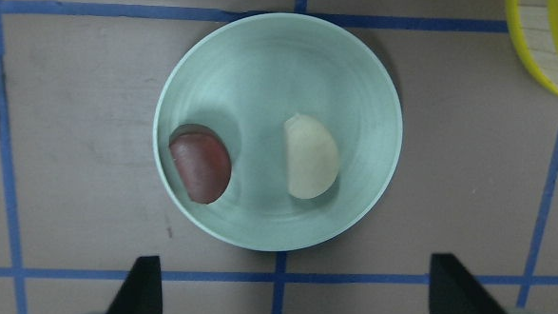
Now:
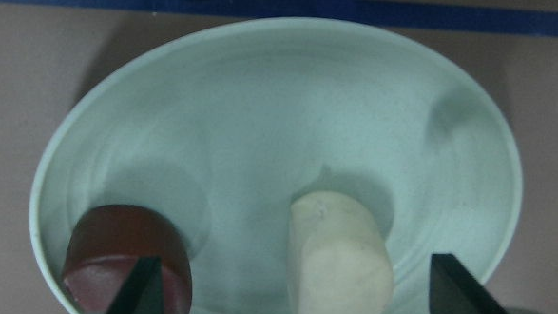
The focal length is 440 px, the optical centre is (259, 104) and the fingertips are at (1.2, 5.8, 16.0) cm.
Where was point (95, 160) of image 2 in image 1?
[184, 97]
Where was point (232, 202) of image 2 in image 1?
[253, 126]
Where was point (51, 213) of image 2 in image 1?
[163, 121]
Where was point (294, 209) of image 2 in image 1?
[284, 124]
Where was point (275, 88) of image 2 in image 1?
[272, 57]
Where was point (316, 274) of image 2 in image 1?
[295, 144]
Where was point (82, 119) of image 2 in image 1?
[182, 67]
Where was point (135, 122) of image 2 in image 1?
[205, 75]
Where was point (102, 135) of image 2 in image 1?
[189, 81]
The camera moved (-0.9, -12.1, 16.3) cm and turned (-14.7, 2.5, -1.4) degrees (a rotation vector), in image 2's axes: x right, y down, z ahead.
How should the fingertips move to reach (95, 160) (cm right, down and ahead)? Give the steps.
Same point in image 1: (184, 97)
Lens distortion: small
With the camera's turn undone = (184, 97) rotated by (14.7, -2.5, 1.4) degrees = (162, -22)
Disparity in y = -22 - 160 = -182 px
Pixels from centre = -22 - 104 = -126 px
Depth = (focal length * move down - pixels from centre * move ahead) / disparity = (440 * (-12.1) - (-126) * 16.3) / (-182) = (-5324 - (-2053.8)) / (-182) = -3270.2 / (-182) = 18.0 cm
Right of the camera = (x - centre x) * depth / focal length = (95 - 259) * 18.0 / 440 = -6.7 cm
Down from the camera = (y - centre y) * depth / focal length = (160 - 104) * 18.0 / 440 = 2.3 cm
Offset = (right, down, depth) - fingertips = (-6.7, 2.3, 18.0) - (1.2, 5.8, 16.0) = (-7.9, -3.5, 2.0) cm
Between the fingers? no
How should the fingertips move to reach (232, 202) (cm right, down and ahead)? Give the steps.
Same point in image 1: (253, 126)
Lens distortion: small
With the camera's turn undone = (253, 126) rotated by (14.7, -2.5, 1.4) degrees = (234, 11)
Disparity in y = 11 - 202 = -191 px
Pixels from centre = 11 - 104 = -93 px
Depth = (focal length * move down - pixels from centre * move ahead) / disparity = (440 * (-12.1) - (-93) * 16.3) / (-191) = (-5324 - (-1515.9)) / (-191) = -3808.1 / (-191) = 19.9 cm
Right of the camera = (x - centre x) * depth / focal length = (232 - 259) * 19.9 / 440 = -1.2 cm
Down from the camera = (y - centre y) * depth / focal length = (202 - 104) * 19.9 / 440 = 4.4 cm
Offset = (right, down, depth) - fingertips = (-1.2, 4.4, 19.9) - (1.2, 5.8, 16.0) = (-2.4, -1.4, 3.9) cm
Between the fingers? no
